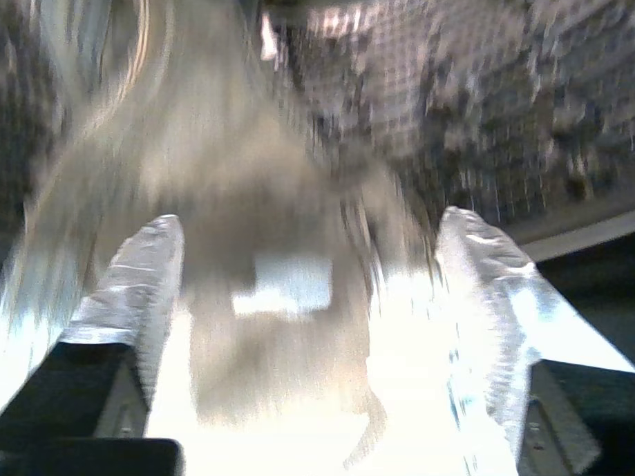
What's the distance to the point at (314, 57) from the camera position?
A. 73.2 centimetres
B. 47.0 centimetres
B

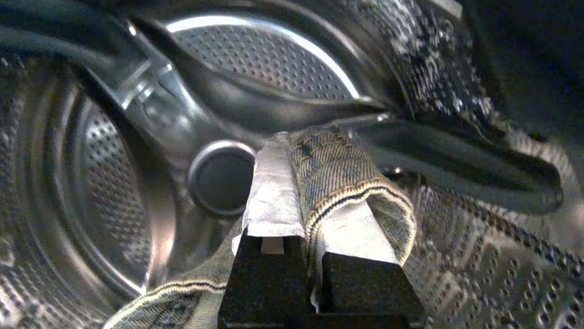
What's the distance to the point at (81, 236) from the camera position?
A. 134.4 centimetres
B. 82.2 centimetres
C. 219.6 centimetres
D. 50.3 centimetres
D

